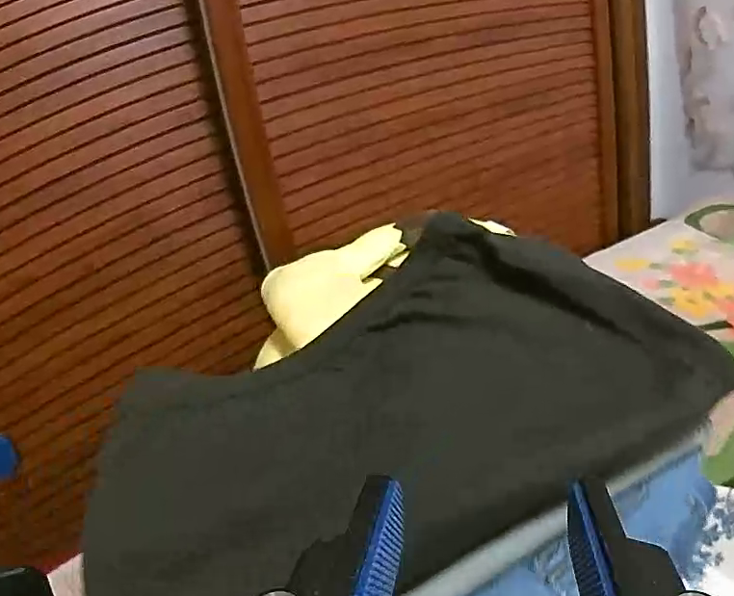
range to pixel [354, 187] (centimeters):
85.3
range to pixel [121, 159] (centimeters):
69.9
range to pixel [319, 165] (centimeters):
81.7
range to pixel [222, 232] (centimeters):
80.1
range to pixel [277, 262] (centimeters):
83.0
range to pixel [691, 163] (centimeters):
183.2
